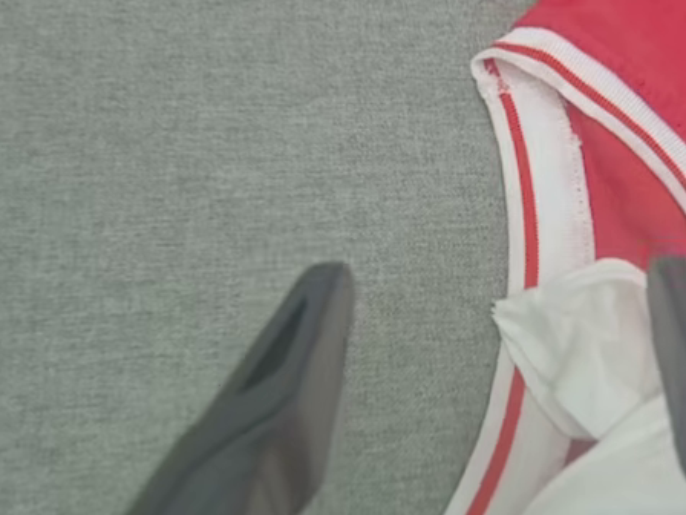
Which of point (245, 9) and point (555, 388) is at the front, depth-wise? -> point (555, 388)
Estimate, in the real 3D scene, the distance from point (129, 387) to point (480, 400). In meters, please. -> approx. 0.081 m
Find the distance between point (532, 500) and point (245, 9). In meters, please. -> approx. 0.165 m
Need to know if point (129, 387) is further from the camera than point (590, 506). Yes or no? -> yes
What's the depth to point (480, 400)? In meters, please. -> approx. 0.185 m
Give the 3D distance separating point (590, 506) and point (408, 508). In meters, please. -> approx. 0.042 m
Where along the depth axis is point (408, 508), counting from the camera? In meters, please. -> approx. 0.176 m
